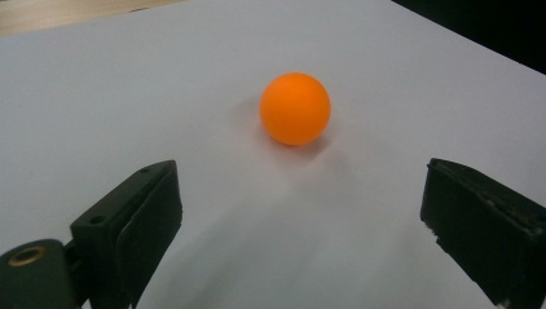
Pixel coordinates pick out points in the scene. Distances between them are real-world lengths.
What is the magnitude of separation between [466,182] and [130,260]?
8.1 centimetres

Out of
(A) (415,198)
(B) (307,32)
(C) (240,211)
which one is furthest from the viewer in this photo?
(B) (307,32)

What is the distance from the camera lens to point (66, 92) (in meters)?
0.166

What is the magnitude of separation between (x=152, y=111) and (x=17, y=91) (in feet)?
0.249

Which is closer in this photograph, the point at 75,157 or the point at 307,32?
the point at 75,157

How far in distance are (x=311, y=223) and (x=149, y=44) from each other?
0.174 meters

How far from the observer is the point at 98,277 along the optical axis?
2.42 inches

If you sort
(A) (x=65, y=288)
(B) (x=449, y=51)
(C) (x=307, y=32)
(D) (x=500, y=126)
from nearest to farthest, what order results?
1. (A) (x=65, y=288)
2. (D) (x=500, y=126)
3. (C) (x=307, y=32)
4. (B) (x=449, y=51)

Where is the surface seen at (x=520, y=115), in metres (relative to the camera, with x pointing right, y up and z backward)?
(0.201, 0.031, -0.225)

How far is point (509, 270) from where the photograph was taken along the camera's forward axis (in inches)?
2.09

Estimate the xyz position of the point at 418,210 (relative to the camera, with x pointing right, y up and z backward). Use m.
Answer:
(0.080, -0.030, -0.153)

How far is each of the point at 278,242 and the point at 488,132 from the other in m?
0.183

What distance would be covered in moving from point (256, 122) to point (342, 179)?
0.062 m

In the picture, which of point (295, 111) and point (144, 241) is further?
point (295, 111)

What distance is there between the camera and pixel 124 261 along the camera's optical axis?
0.064m

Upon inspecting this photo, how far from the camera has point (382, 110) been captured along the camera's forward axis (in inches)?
7.96

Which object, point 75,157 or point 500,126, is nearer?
point 75,157

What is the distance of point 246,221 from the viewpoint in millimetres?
133

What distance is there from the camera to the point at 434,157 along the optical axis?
18.1cm

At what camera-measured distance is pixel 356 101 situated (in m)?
0.204

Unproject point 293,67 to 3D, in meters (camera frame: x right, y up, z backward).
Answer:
(0.016, 0.067, -0.219)

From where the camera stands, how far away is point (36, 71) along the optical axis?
0.172 metres

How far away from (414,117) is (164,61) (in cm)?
18.4
